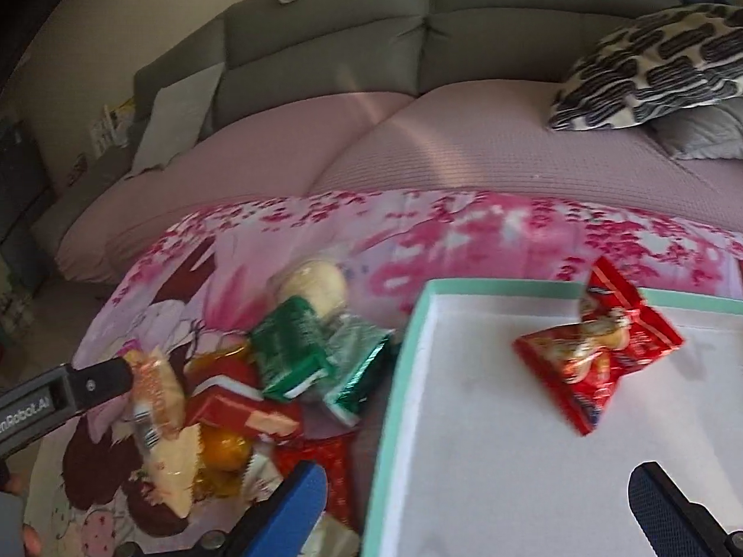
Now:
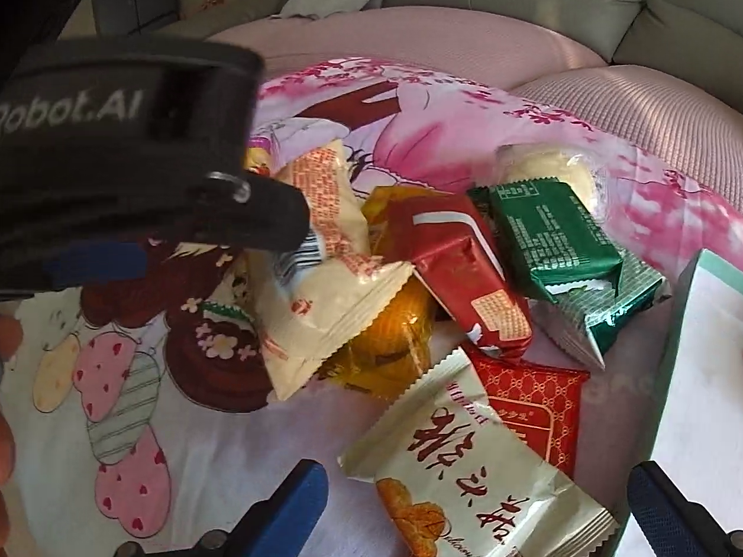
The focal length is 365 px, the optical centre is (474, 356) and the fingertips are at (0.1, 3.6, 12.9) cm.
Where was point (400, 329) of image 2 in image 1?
[233, 450]
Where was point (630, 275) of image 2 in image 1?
[359, 345]
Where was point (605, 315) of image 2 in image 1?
[336, 391]
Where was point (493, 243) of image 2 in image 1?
[251, 375]
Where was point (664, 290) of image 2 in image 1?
[396, 338]
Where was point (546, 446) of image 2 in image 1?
[327, 496]
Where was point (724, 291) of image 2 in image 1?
[472, 300]
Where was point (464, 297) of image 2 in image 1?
[240, 423]
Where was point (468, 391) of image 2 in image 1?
[267, 478]
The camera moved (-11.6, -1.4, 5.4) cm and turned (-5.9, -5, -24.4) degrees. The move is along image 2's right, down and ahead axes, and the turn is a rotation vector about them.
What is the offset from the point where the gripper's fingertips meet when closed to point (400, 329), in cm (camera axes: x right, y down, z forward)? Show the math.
Match in image 1: (233, 450)
Lens distortion: too large to triangulate
Depth ≈ 14.0 cm
Right of the camera = (x - centre x) × depth / focal length = (400 - 474) × 14.0 / 365 = -2.8 cm
Down from the camera = (y - centre y) × depth / focal length = (329 - 356) × 14.0 / 365 = -1.0 cm
From the fingertips = (right, down, depth) - fingertips = (-2.8, -1.0, 14.0) - (0.1, 3.6, 12.9) = (-2.9, -4.6, 1.1) cm
Would the fingertips close on that exact spot? no
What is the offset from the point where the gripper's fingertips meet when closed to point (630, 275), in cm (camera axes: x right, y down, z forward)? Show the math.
Match in image 1: (359, 345)
Lens distortion: too large to triangulate
Depth ≈ 16.7 cm
Right of the camera ≈ 7.8 cm
Down from the camera ≈ -4.0 cm
From the fingertips = (right, down, depth) - fingertips = (7.8, -4.0, 16.7) - (0.1, 3.6, 12.9) = (7.7, -7.6, 3.8) cm
Would the fingertips close on that exact spot? no
